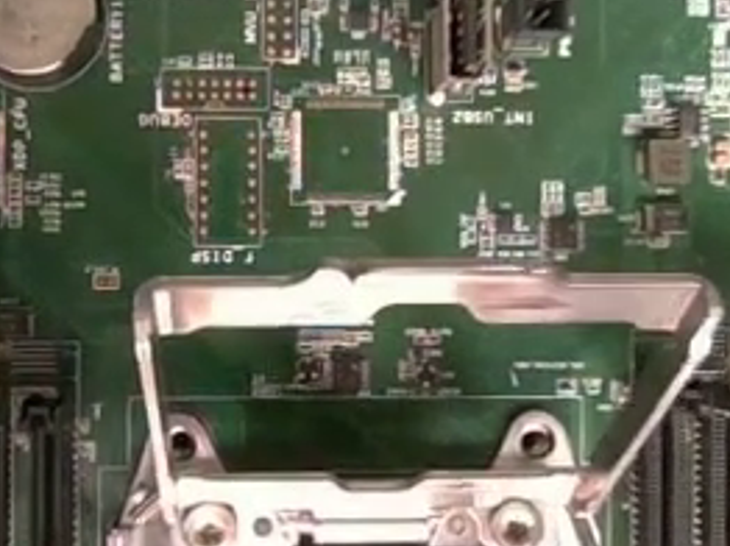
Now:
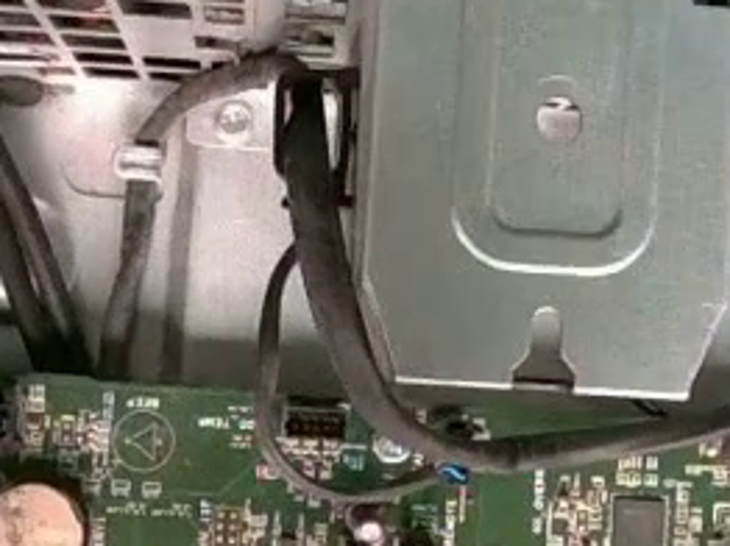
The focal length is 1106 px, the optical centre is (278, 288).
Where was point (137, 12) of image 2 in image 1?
out of view
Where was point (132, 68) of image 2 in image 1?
out of view
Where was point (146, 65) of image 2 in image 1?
out of view
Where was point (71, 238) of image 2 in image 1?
out of view
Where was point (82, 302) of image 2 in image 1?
out of view
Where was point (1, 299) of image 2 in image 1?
out of view
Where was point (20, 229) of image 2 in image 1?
out of view
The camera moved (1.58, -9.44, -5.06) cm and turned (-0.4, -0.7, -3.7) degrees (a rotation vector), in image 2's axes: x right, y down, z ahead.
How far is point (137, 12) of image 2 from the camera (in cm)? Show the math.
Same point in image 1: out of view, so can't triangulate
Depth: about 17.6 cm
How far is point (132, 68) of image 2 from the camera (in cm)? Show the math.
Same point in image 1: out of view, so can't triangulate
Depth: about 21.8 cm
